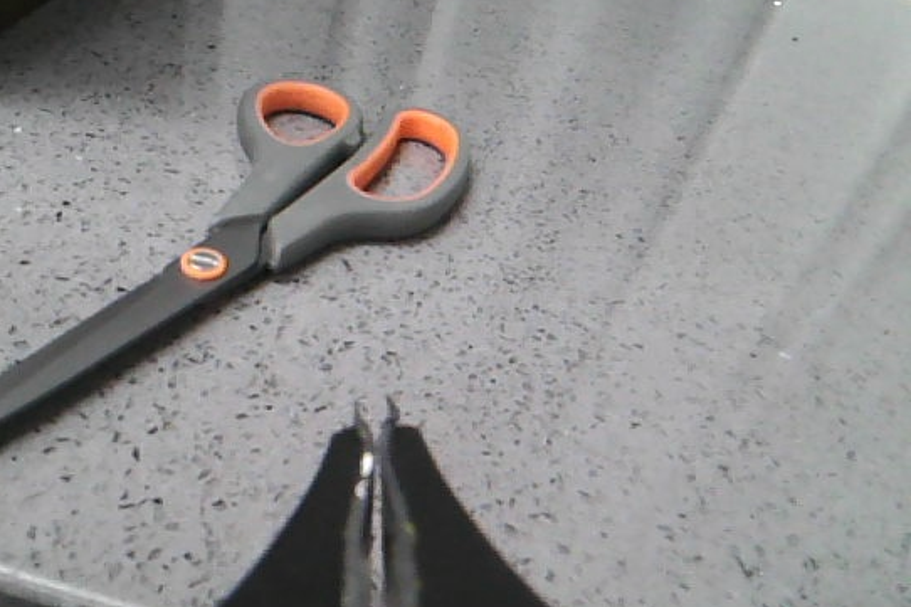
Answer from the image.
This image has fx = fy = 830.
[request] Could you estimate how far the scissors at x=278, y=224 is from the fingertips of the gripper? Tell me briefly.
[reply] It's 129 mm.
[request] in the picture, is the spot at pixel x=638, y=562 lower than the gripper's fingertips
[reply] Yes.
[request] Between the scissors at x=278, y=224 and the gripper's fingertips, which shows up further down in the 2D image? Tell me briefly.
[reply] In the 2D image, the gripper's fingertips appear further down.
